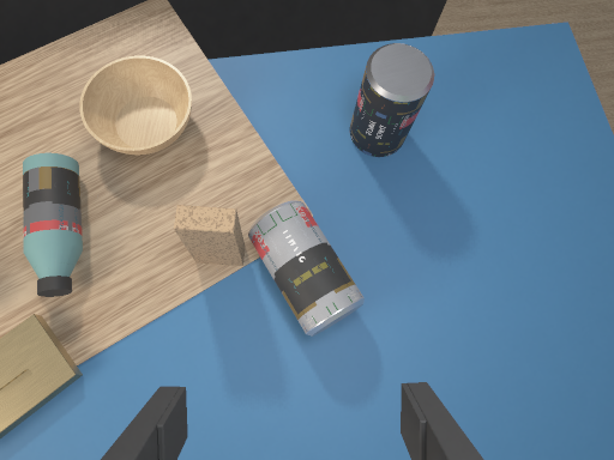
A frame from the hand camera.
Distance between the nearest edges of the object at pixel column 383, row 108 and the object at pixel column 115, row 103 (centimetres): 18 cm
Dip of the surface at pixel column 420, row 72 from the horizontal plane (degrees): 0°
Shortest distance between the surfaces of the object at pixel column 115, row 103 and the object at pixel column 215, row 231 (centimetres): 10 cm
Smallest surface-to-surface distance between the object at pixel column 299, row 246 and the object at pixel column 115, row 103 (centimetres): 13 cm
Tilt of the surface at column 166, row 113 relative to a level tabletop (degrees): 1°
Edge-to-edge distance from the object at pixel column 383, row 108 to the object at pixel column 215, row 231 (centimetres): 17 cm
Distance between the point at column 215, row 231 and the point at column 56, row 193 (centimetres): 19 cm
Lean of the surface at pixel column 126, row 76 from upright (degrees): 25°
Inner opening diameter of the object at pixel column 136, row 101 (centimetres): 11 cm
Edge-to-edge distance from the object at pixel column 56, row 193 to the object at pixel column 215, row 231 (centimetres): 11 cm
